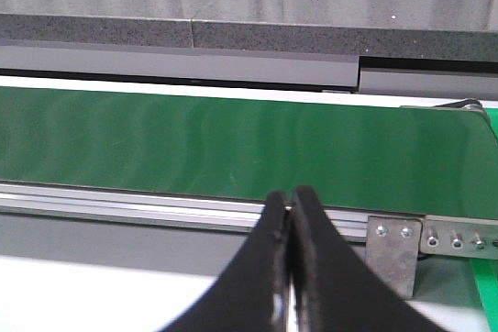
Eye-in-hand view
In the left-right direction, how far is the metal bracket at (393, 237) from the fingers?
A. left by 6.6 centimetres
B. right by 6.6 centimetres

B

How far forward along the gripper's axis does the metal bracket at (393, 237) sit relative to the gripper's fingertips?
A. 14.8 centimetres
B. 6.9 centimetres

A

